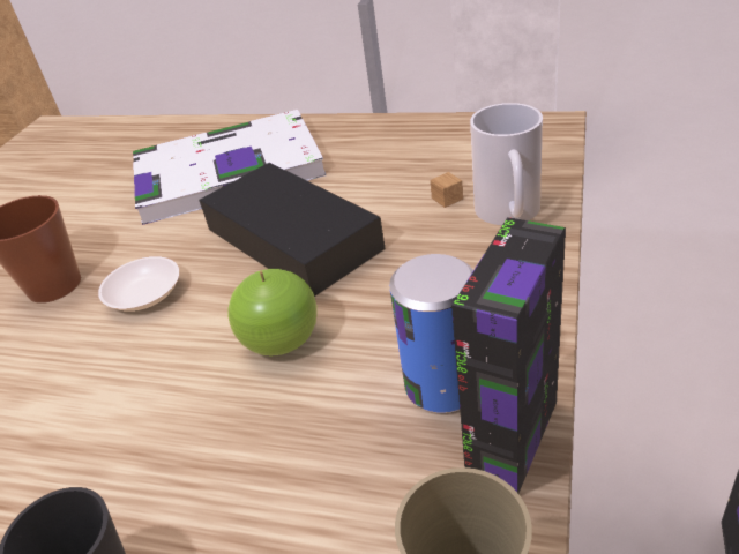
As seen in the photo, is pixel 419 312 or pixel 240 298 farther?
pixel 240 298

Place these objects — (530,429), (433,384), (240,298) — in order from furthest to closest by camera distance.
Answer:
1. (240,298)
2. (433,384)
3. (530,429)

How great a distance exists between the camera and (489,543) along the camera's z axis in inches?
17.34

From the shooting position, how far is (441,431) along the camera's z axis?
560 mm

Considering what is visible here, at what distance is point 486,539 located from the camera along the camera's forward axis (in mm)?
440

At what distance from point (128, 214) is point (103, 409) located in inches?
13.45

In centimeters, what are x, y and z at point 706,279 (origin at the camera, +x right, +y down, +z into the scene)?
(99.0, 0.8, 203.2)

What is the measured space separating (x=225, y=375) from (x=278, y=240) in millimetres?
158

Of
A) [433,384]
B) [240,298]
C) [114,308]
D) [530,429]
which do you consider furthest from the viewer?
[114,308]

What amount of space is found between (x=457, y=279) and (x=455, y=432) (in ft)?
0.428

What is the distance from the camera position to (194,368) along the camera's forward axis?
65.5cm

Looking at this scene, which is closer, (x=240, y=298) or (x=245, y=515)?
(x=245, y=515)

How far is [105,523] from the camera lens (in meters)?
0.433

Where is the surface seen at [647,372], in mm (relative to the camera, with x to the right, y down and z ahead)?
(721, 247, 1793)

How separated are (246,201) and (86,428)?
0.306 meters

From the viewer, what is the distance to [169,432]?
59.8 centimetres

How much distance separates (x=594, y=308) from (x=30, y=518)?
1.779 m

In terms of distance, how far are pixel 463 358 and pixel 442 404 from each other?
5.33 inches

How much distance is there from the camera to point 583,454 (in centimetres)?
162.8

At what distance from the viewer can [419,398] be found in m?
0.568

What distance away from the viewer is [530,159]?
0.720m

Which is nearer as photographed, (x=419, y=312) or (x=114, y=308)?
(x=419, y=312)

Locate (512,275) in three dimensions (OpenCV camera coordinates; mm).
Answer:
(88, -1, 425)
